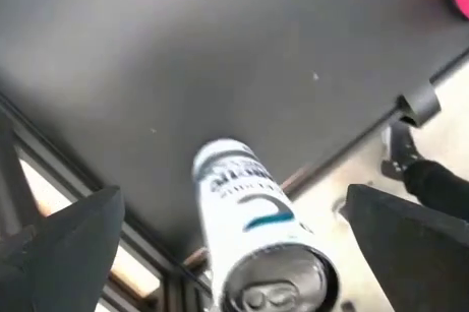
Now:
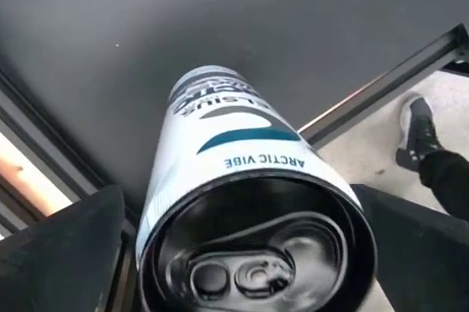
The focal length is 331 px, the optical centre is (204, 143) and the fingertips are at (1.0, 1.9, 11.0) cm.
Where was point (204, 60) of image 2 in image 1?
[217, 131]
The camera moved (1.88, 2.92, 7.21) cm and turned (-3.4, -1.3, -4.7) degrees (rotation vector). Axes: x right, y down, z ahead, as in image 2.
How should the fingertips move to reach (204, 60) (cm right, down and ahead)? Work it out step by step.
Same point in image 1: (217, 131)
Lens distortion: small
With the camera's turn undone = (217, 131) rotated by (3.4, 1.3, 4.7) degrees = (226, 113)
Disparity in y = 113 − 60 = 53 px
Pixels from centre = 113 − 143 = -30 px
Depth = (focal length × move down − pixels from centre × move ahead) / disparity = (331 × 2.92 − (-30) × 7.21) / 53 = (966.52 − (-216.3)) / 53 = 1182.82 / 53 = 22.3 cm
Right of the camera = (x − centre x) × depth / focal length = (204 − 204) × 22.3 / 331 = 0.0 cm
Down from the camera = (y − centre y) × depth / focal length = (60 − 143) × 22.3 / 331 = -5.6 cm
Offset = (right, down, depth) − fingertips = (0.0, -5.6, 22.3) − (1.0, 1.9, 11.0) = (-1.0, -7.5, 11.3) cm
If I closed now, would that point be between the fingertips? no
